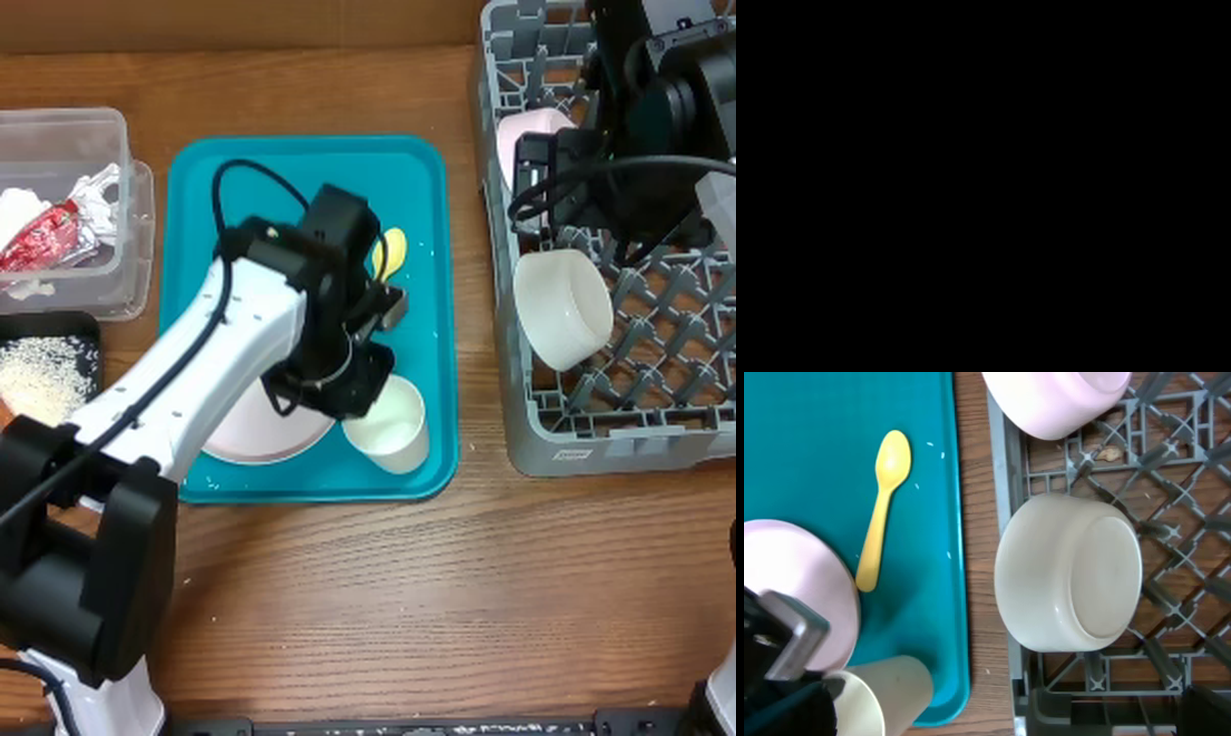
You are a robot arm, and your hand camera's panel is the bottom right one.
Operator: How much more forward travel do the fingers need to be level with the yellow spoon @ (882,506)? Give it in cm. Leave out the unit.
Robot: 26.7
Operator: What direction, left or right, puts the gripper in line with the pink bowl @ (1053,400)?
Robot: right
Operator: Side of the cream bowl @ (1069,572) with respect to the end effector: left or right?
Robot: right
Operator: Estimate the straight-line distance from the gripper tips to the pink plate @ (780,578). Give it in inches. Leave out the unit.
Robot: 14.9
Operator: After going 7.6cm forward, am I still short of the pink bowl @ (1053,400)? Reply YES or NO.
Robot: YES
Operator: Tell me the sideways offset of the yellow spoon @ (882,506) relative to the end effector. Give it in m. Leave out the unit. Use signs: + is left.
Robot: 0.118
